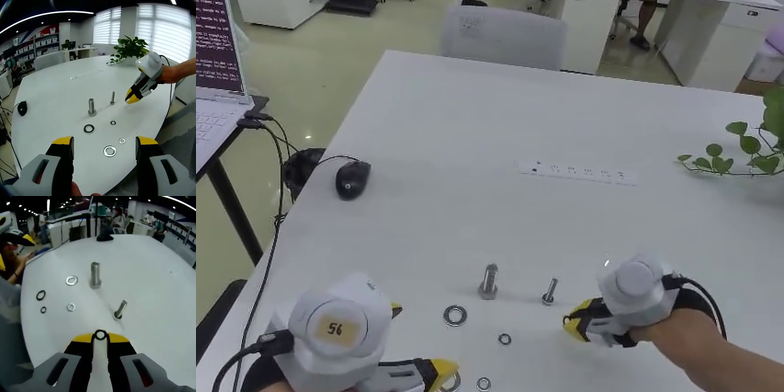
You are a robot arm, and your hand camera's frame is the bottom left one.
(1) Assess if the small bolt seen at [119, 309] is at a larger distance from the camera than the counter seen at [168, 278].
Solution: No.
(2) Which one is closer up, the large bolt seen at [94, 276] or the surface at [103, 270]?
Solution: The large bolt seen at [94, 276].
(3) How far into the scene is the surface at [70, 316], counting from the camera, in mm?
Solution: 179 mm.
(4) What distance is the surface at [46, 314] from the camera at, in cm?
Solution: 17.9 cm.
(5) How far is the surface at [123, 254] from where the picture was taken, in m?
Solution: 0.342 m.
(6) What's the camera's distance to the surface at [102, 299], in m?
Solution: 0.207 m.
